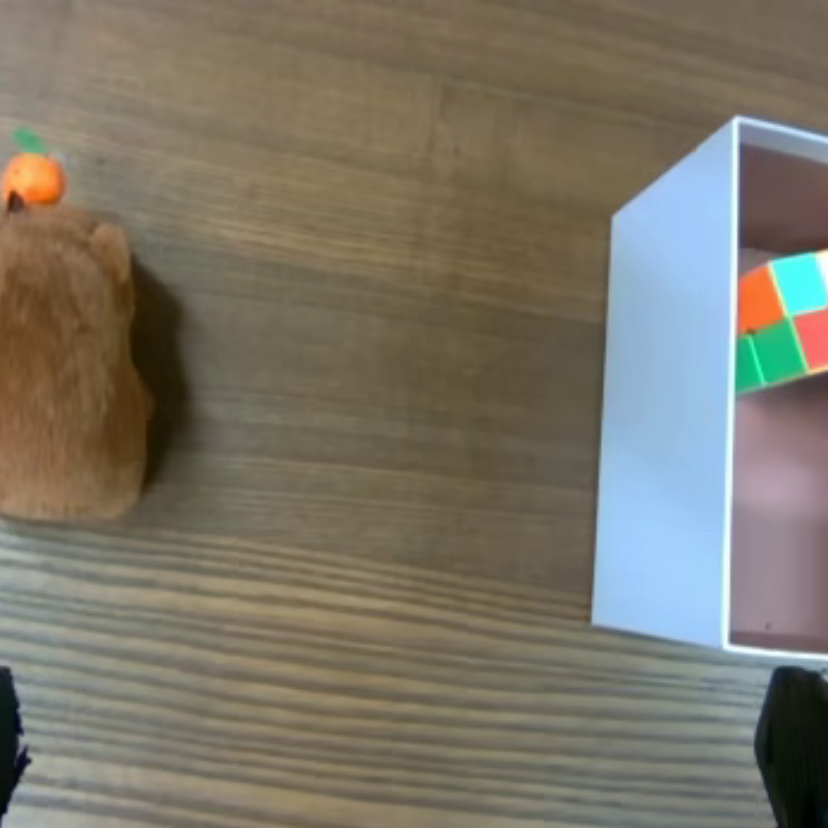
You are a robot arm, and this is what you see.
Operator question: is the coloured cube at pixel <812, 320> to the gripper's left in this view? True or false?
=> False
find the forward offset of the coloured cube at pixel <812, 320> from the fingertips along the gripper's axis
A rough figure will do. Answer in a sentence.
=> The forward offset of the coloured cube at pixel <812, 320> from the gripper's fingertips along the gripper's axis is 24 centimetres.
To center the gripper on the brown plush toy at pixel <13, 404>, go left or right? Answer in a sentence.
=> The brown plush toy at pixel <13, 404> is positioned to the gripper's left.
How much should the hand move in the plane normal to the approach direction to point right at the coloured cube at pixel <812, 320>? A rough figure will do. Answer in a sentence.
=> To line the gripper up with the coloured cube at pixel <812, 320> in its own frame, it should move 17 centimetres right and 3 centimetres down.
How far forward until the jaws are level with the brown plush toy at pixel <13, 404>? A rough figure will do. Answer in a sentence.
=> Measured along the approach axis, the fingertips are short of the brown plush toy at pixel <13, 404> by 13 centimetres.
